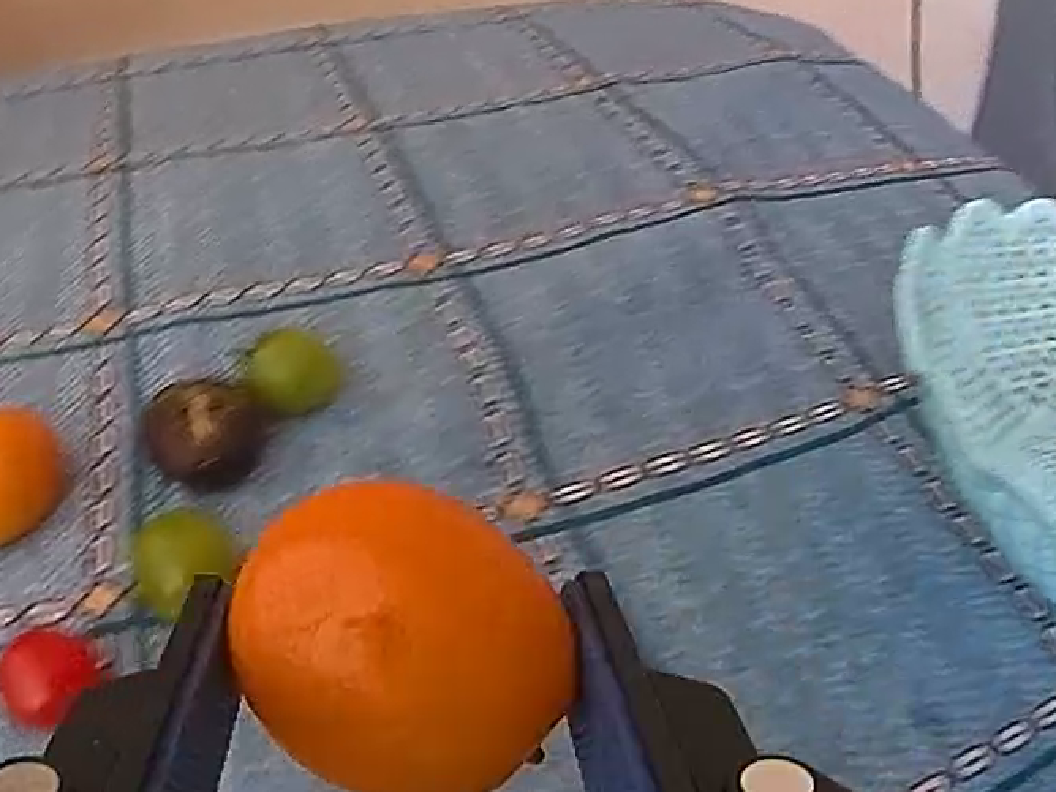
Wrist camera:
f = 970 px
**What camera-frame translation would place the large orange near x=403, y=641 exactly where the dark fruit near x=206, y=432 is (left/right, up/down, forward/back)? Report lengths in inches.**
Left: 2.2 inches, up: 0.3 inches, forward: 7.2 inches

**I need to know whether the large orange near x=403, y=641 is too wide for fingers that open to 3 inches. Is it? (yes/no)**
No

